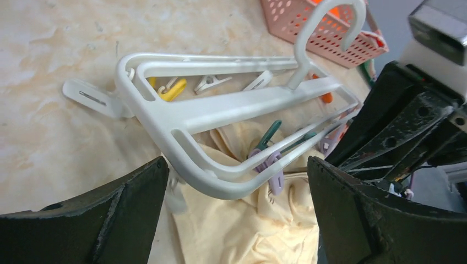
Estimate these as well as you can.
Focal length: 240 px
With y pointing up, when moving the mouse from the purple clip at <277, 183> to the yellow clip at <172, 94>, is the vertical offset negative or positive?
positive
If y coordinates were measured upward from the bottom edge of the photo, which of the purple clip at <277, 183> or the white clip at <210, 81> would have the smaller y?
the purple clip
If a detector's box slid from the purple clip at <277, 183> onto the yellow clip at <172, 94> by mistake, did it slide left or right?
left
